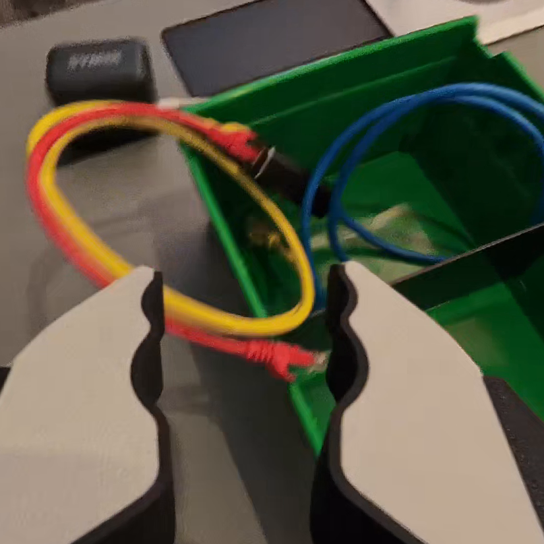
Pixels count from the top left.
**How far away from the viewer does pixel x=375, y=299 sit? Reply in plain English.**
Pixel x=375, y=299 lies at roughly 11.4 cm from the camera.

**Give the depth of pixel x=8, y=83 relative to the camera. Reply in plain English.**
The z-distance from the camera to pixel x=8, y=83 is 46.9 cm.

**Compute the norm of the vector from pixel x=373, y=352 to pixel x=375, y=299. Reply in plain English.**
From pixel x=373, y=352 to pixel x=375, y=299 it is 1.9 cm.

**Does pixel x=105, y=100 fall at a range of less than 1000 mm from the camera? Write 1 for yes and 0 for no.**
1

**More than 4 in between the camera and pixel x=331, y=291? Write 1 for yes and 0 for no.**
1

